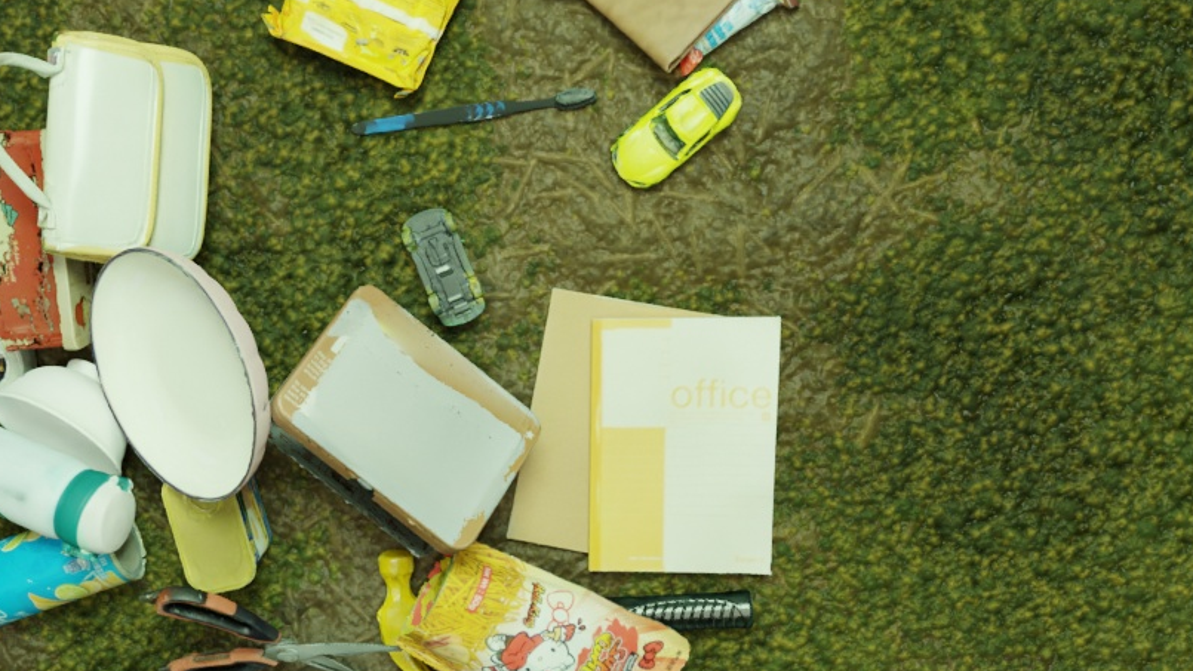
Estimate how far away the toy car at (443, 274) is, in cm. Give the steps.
Endpoints: (421, 211), (467, 323)
Real size ≈ 9.4 cm
Size in pixels = √((467 - 421)² + (323 - 211)²) = 121 px
Focal length ≈ 1360 px
Depth = focal length · real size / size in pixels = 1360 · 9.4 / 121 = 105.7 cm
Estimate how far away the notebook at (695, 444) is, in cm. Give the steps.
Endpoints: (683, 316), (683, 572)
Real size ≈ 20.1 cm
Size in pixels = 572 - 316 = 256 px
Depth = focal length · real size / size in pixels = 1360 · 20.1 / 256 = 106.8 cm
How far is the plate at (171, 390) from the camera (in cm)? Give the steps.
Endpoints: (122, 252), (240, 488)
Real size ≈ 19.2 cm
Size in pixels = √((240 - 122)² + (488 - 252)²) = 264 px
Depth = focal length · real size / size in pixels = 1360 · 19.2 / 264 = 98.9 cm
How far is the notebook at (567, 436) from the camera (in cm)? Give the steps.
Endpoints: (628, 300), (583, 552)
Real size ≈ 20.3 cm
Size in pixels = √((628 - 583)² + (552 - 300)²) = 256 px
Depth = focal length · real size / size in pixels = 1360 · 20.3 / 256 = 107.8 cm
